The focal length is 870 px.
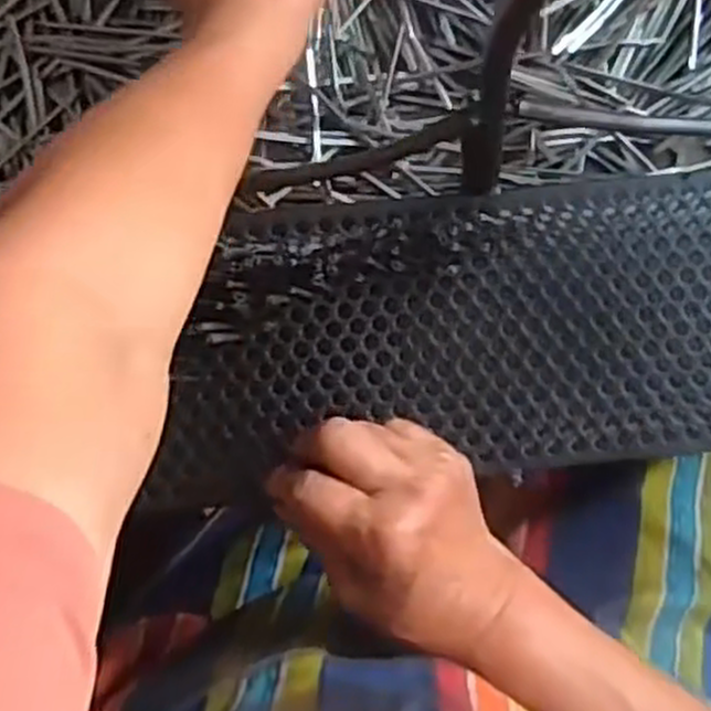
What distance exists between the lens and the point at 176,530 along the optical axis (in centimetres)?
61.3

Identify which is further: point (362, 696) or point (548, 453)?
point (548, 453)

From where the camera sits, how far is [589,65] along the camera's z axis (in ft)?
1.643

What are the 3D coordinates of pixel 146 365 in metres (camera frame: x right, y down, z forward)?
(-0.064, 0.001, 0.296)

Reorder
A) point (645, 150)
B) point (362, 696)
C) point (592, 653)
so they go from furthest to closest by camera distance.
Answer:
point (645, 150)
point (592, 653)
point (362, 696)

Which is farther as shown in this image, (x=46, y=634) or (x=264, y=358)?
(x=264, y=358)

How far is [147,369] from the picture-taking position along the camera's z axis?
0.974 feet

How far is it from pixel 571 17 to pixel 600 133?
79 millimetres

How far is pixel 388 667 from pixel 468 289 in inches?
7.01

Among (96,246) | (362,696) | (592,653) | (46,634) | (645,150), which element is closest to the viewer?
(46,634)

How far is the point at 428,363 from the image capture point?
0.454 metres

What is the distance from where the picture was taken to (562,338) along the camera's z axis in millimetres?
441

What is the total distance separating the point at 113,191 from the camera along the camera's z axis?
298 mm

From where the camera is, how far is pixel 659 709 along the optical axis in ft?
1.321

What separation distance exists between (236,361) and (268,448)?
0.046 metres

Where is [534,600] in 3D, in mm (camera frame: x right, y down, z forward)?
(88, 116, 432)

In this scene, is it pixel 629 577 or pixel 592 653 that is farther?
pixel 629 577

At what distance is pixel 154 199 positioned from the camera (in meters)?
0.313

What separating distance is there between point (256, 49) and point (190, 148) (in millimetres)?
86

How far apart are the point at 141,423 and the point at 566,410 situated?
231 mm

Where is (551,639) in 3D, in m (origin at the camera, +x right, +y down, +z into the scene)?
(0.093, 0.130, 0.419)

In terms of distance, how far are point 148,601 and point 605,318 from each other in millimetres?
322

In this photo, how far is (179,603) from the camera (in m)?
0.576
